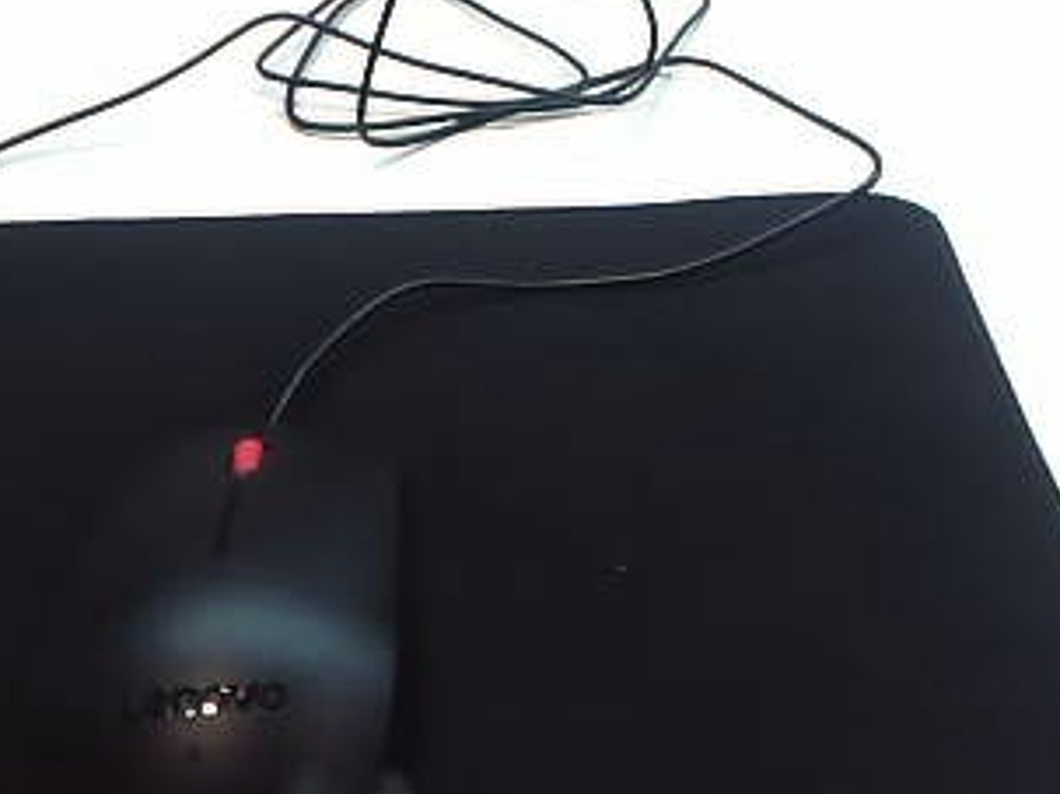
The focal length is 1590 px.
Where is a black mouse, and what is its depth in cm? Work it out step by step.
Position in the image: (225, 634)
Edge pixels: (54, 654), (393, 654)
Apparent size = 393 - 54 = 339 px
Real size: about 5.5 cm
Depth = focal length * real size / apparent size = 1590 * 5.5 / 339 = 25.8 cm
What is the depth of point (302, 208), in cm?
43.2
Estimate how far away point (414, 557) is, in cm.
30.9
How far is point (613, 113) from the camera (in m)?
0.47
